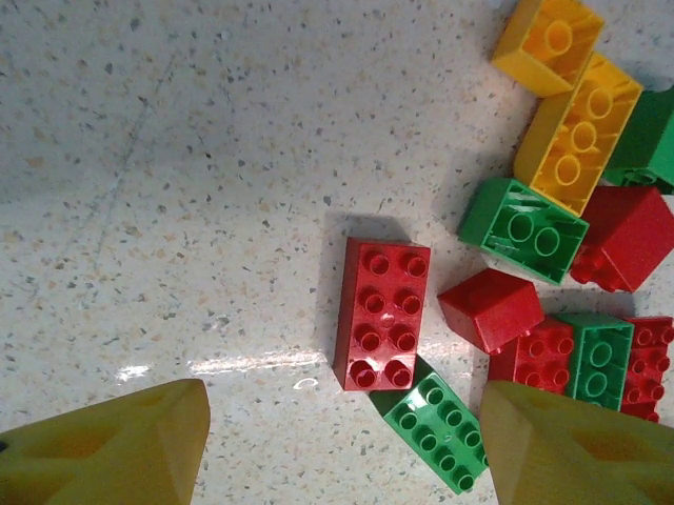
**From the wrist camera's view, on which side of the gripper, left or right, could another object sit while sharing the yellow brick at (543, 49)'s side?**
right

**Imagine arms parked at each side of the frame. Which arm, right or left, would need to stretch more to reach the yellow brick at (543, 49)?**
left

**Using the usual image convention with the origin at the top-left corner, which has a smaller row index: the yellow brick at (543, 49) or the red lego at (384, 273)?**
the yellow brick

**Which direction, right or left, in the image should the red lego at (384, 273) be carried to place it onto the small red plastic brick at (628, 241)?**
right

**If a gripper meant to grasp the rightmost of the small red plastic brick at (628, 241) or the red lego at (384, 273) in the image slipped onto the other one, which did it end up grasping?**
the red lego

